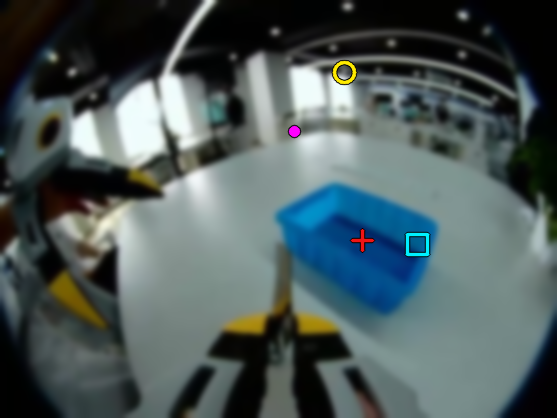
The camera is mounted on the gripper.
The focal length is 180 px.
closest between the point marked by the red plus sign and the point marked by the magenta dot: The point marked by the red plus sign
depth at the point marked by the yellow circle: 381.7 centimeters
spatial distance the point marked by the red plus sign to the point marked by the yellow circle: 594.9 centimeters
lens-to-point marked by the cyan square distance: 19.1 centimeters
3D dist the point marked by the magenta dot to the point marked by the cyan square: 322.4 centimeters
